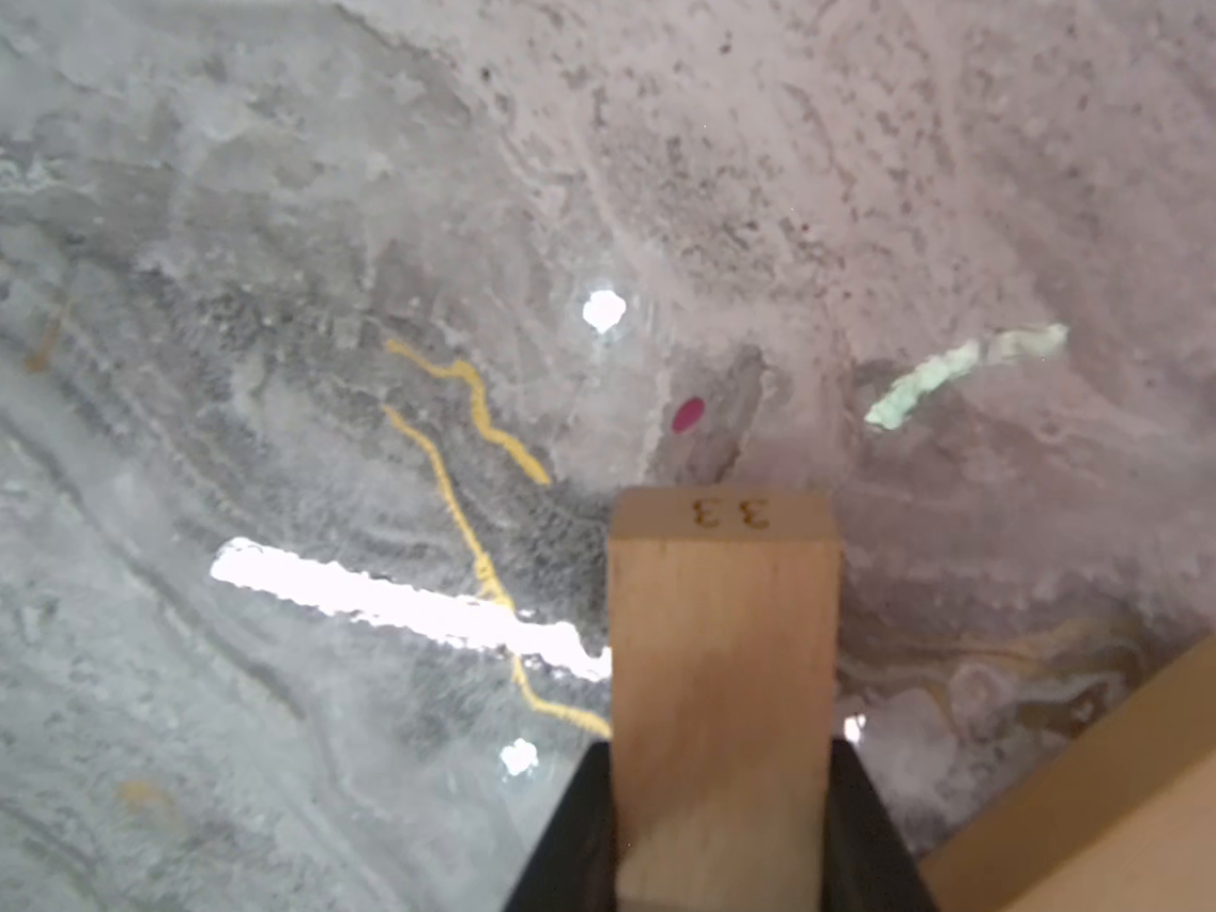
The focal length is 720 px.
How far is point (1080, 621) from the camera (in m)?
0.100
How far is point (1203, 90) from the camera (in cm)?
8.5
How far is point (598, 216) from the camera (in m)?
0.092
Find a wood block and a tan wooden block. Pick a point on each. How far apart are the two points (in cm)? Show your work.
Wood block: at (721, 558), depth ≈ 7.7 cm
Tan wooden block: at (1176, 834), depth ≈ 8.9 cm
Offset in the image plane ≈ 6.6 cm
Depth offset = 8.9 − 7.7 = 1.2 cm
Straight-line distance = √(offset in the image plane² + depth offset²) = √(6.6² + 1.2²) = 6.7 cm
